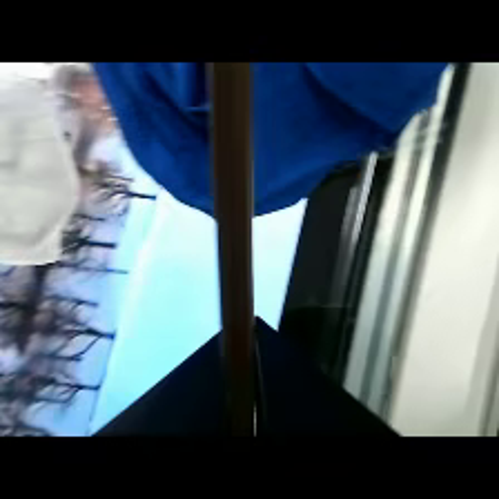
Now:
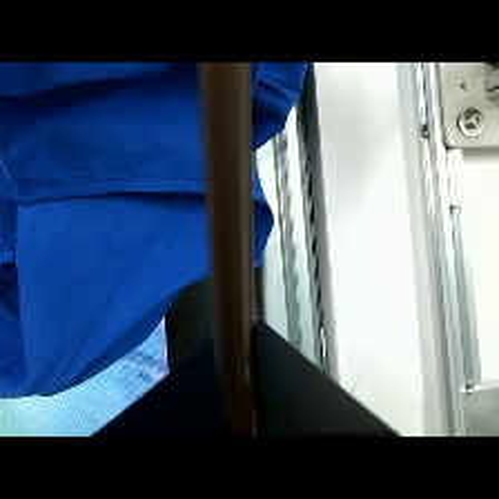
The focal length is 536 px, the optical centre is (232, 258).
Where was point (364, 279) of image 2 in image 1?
[463, 216]
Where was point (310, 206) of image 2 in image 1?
[436, 146]
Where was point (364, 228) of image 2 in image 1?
[475, 176]
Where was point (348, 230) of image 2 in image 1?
[461, 174]
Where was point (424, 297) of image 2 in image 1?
out of view
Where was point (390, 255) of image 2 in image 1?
[491, 203]
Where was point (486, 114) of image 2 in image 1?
out of view
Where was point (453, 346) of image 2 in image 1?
out of view
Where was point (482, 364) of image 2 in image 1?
out of view
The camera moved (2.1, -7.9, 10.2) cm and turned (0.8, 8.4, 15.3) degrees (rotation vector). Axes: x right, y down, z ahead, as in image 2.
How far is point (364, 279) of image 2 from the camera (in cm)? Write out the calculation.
In image 1: (463, 216)
Lens distortion: small
Without the rotation = (463, 216) rotated by (-0.8, -8.4, -15.3) degrees = (358, 179)
Parallax in y = 179 - 279 = -100 px
Pixels from centre = 179 - 258 = -79 px
Depth = (focal length * move down - pixels from centre * move ahead) / parallax = (536 * (-7.9) - (-79) * 10.2) / (-100) = (-4234.4 - (-805.8)) / (-100) = -3428.6 / (-100) = 34.3 cm
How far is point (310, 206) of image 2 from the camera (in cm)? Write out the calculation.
In image 1: (436, 146)
Lens distortion: small
Without the rotation = (436, 146) rotated by (-0.8, -8.4, -15.3) degrees = (317, 120)
Parallax in y = 120 - 206 = -86 px
Pixels from centre = 120 - 258 = -138 px
Depth = (focal length * move down - pixels from centre * move ahead) / parallax = (536 * (-7.9) - (-138) * 10.2) / (-86) = (-4234.4 - (-1407.6)) / (-86) = -2826.8 / (-86) = 32.9 cm
